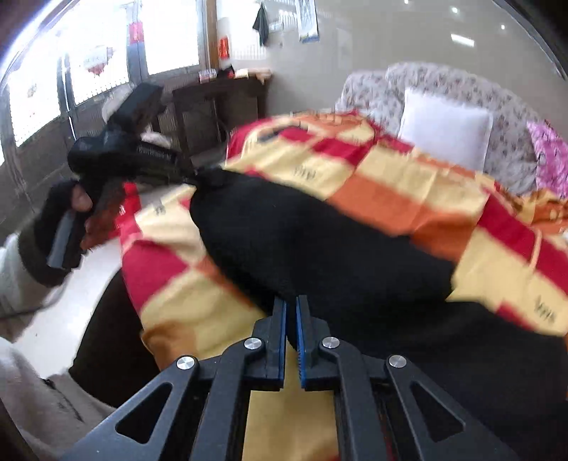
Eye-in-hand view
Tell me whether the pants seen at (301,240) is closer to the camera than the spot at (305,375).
no
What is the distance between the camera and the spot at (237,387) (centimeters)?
about 5.3 cm
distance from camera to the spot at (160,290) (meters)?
about 0.202 m
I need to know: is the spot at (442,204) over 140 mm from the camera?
yes
